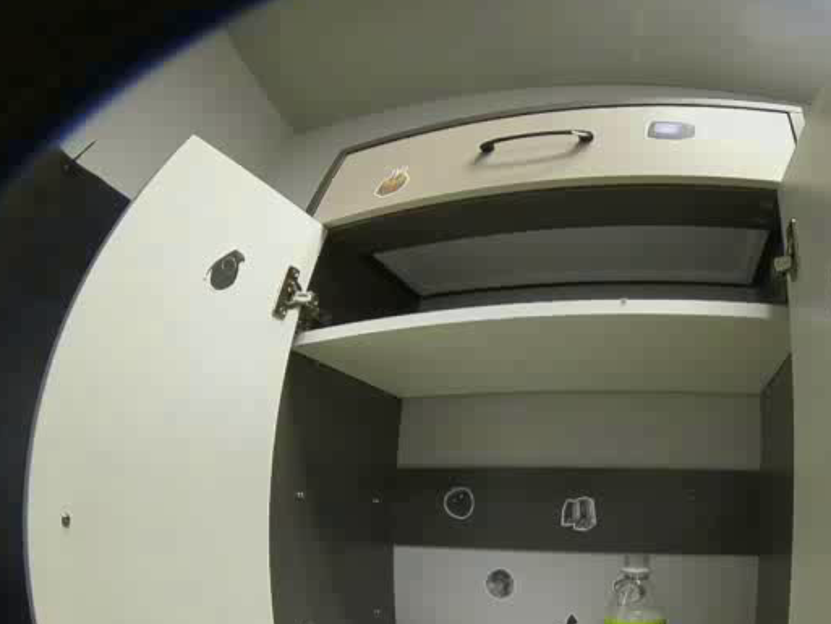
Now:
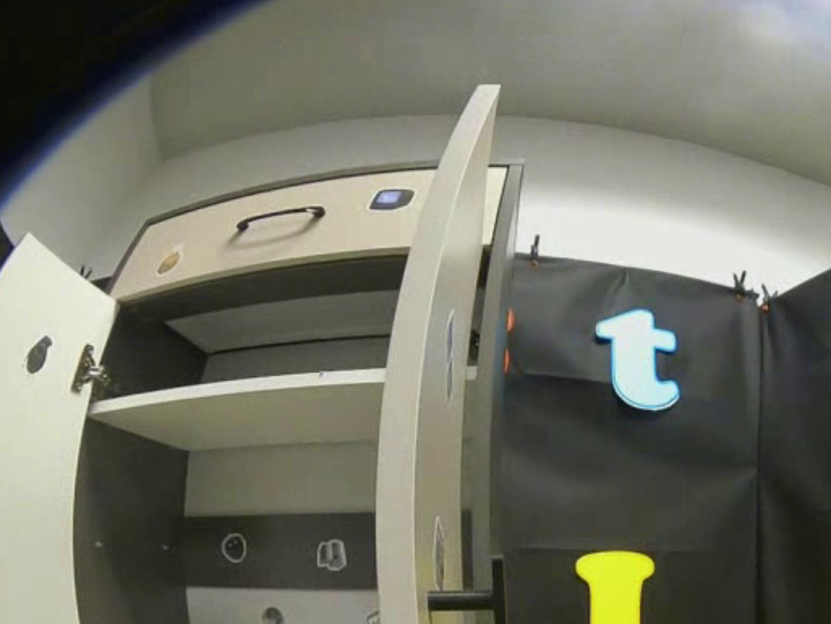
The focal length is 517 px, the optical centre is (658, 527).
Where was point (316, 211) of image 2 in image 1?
[583, 135]
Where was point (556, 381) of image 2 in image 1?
hidden
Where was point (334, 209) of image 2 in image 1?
[604, 134]
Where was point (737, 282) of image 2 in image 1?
out of view
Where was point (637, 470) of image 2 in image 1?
out of view
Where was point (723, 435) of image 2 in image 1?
out of view
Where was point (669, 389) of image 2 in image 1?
out of view
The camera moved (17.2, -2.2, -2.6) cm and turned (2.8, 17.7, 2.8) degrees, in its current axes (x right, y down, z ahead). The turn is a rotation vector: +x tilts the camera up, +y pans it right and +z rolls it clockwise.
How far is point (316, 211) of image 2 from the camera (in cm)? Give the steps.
Match in image 1: (583, 135)
Lens distortion: too large to triangulate
Estimated depth ≈ 37.8 cm
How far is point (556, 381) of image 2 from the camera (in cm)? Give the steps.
Match in image 1: hidden, so can't triangulate
Estimated depth ≈ 114.5 cm
